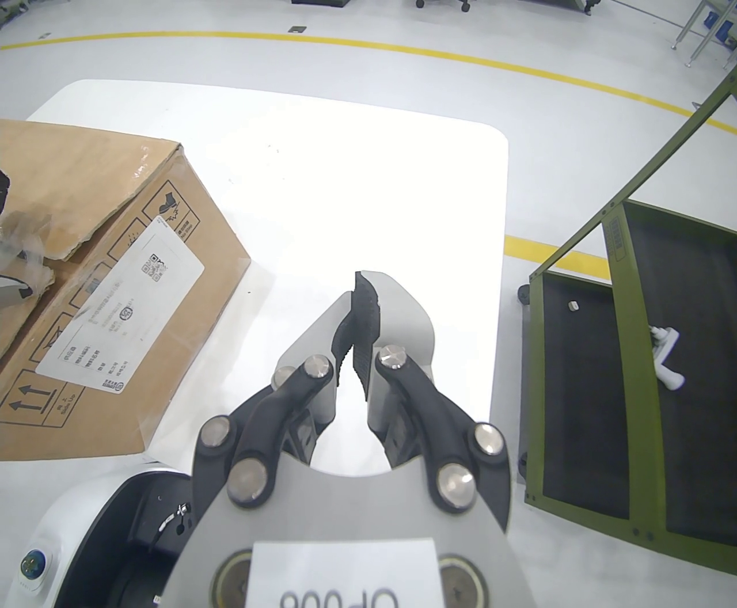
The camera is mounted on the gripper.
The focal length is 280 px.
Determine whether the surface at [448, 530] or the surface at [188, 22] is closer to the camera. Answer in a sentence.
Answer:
When the surface at [448, 530] and the surface at [188, 22] are compared by distance to the camera, the closer is the surface at [448, 530].
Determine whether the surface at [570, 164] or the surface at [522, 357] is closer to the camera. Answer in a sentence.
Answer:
When the surface at [570, 164] and the surface at [522, 357] are compared by distance to the camera, the closer is the surface at [522, 357].
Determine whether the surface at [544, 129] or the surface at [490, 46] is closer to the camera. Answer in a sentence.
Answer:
When the surface at [544, 129] and the surface at [490, 46] are compared by distance to the camera, the closer is the surface at [544, 129].
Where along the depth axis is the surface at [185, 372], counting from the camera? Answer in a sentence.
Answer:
Looking through the camera, the surface at [185, 372] is about 29 centimeters away.
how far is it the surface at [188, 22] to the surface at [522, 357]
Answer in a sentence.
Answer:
The surface at [188, 22] and the surface at [522, 357] sit about 324 centimeters from each other.
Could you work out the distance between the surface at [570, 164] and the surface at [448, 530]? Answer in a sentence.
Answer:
Measured point to point, the surface at [570, 164] and the surface at [448, 530] are 174 centimeters apart.
